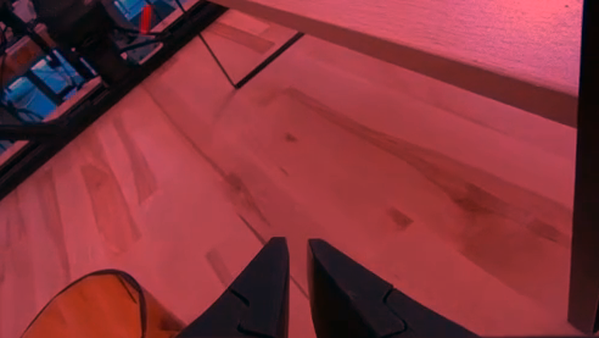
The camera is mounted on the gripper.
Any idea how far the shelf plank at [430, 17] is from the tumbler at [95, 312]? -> ~8.2 in
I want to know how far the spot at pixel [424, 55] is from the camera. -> ~5.7 in
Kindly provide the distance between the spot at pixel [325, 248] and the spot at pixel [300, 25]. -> ~5.6 in
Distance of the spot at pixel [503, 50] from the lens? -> ~5.0 in
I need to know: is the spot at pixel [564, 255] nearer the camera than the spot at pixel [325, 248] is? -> No
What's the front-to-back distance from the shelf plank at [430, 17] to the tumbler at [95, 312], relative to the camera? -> ~1.7 in
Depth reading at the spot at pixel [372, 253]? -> ~10.5 in
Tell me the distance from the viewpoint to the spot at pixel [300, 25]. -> ~8.1 in
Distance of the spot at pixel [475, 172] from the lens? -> ~10.9 in
